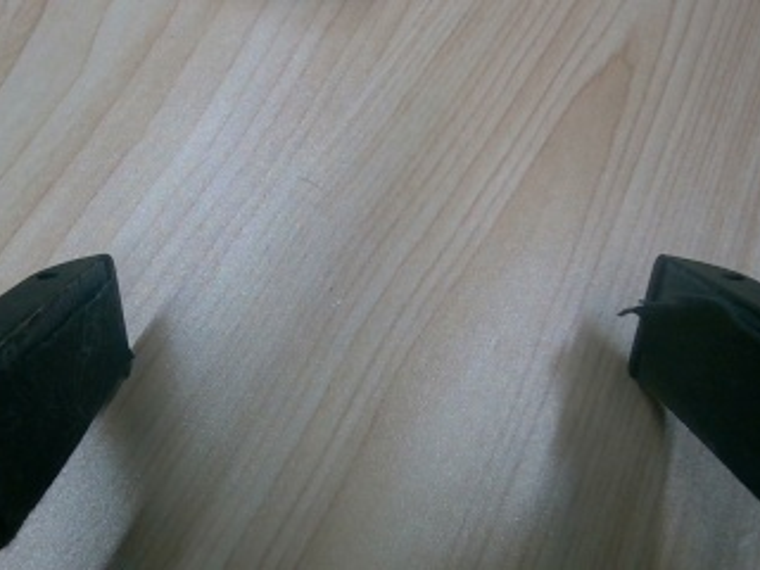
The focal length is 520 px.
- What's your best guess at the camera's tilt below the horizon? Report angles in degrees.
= 67
